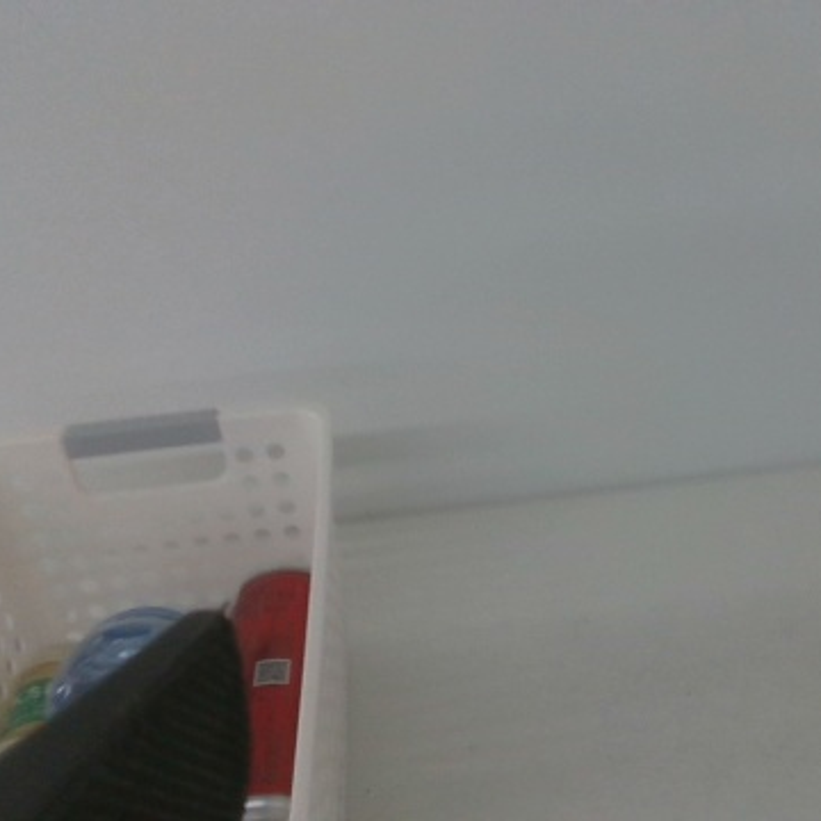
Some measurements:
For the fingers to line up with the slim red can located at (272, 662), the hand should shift twelve centimetres left.
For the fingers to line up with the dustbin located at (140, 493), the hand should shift nineteen centimetres left.
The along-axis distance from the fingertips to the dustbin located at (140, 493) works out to thirty-five centimetres.
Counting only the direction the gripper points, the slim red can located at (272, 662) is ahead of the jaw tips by thirty centimetres.
